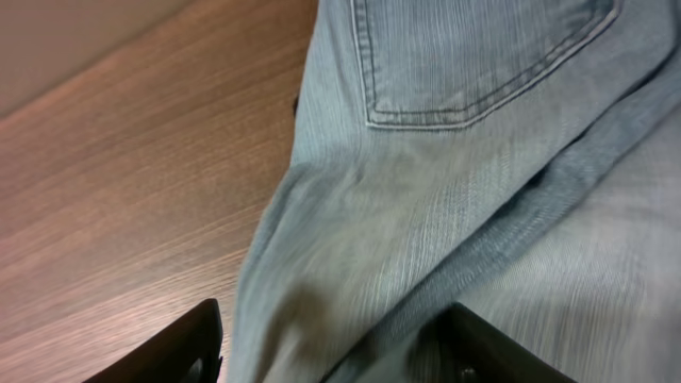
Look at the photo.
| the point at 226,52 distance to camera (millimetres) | 291 |
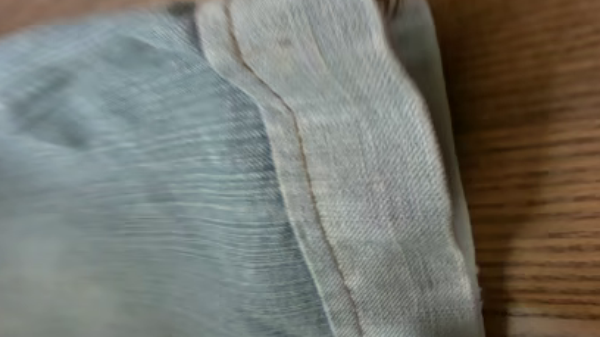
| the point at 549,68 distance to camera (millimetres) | 86 |
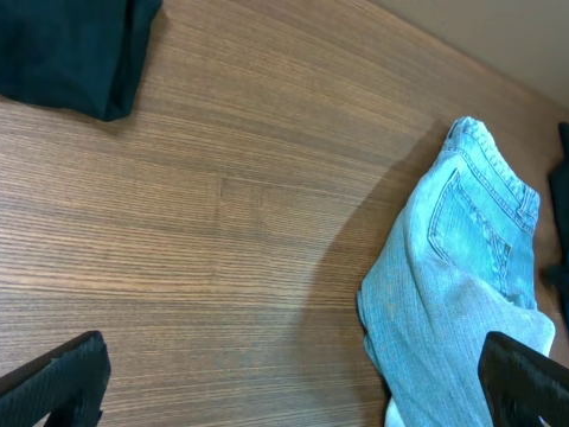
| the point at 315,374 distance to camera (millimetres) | 315 |
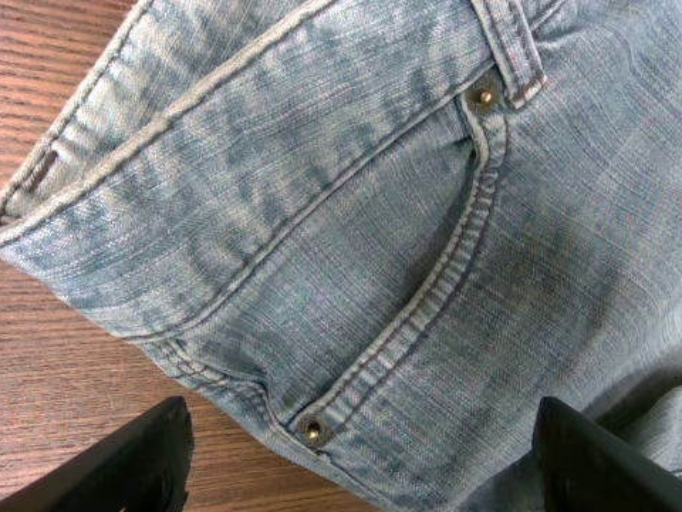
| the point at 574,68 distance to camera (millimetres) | 146 |
